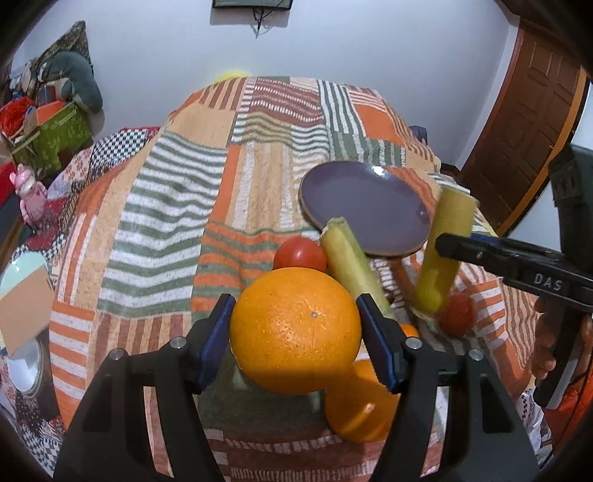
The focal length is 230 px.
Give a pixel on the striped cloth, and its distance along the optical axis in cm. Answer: [167, 223], 24.6 centimetres
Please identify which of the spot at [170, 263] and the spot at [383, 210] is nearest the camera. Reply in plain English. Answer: Looks like the spot at [170, 263].
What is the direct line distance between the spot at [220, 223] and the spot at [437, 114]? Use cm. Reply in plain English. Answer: Somewhere around 193.3 centimetres.
